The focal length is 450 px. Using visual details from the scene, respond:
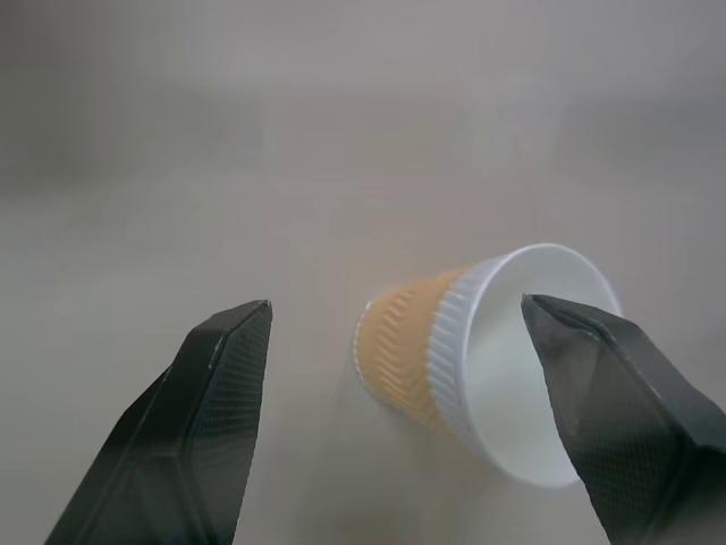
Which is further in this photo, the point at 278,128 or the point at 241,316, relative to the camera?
the point at 278,128

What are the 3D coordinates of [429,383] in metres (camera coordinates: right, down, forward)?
(0.024, 0.037, 0.148)

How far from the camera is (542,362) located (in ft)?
0.303

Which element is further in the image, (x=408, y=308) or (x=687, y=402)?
(x=408, y=308)

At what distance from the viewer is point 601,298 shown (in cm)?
15.1

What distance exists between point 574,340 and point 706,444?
0.027 meters

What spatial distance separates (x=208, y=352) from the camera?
0.071 m

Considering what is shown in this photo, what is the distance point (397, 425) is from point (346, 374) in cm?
3.9

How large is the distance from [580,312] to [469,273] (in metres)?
0.071

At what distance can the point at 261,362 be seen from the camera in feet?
0.307

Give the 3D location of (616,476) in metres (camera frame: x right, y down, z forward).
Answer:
(0.040, 0.032, 0.068)

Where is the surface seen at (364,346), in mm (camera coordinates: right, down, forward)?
(4, 34, 206)

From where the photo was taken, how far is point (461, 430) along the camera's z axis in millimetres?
136

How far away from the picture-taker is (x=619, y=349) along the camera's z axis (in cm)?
7.0

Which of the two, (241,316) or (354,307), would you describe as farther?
(354,307)

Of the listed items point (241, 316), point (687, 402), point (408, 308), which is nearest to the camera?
point (687, 402)

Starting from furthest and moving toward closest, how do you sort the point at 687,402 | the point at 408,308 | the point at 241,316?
the point at 408,308 → the point at 241,316 → the point at 687,402

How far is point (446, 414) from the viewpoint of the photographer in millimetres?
143

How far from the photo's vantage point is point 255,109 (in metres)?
0.203

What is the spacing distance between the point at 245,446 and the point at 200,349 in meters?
0.021

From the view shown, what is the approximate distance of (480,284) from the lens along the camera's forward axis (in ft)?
0.461
